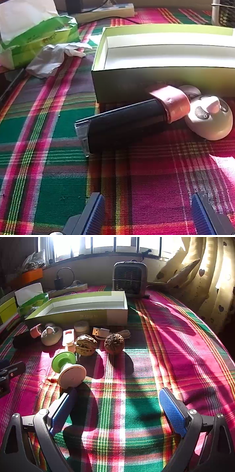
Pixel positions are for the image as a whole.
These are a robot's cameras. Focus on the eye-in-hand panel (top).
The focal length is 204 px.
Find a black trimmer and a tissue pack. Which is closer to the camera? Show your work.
Black trimmer: at (128, 123), depth ≈ 14.0 cm
Tissue pack: at (36, 33), depth ≈ 26.4 cm
Comparison: 14.0 < 26.4
Closer: black trimmer
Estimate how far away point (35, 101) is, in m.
0.20
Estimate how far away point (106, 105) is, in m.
0.19
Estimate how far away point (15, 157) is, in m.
0.15
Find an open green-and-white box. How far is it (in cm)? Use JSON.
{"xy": [181, 53], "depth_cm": 26.3}
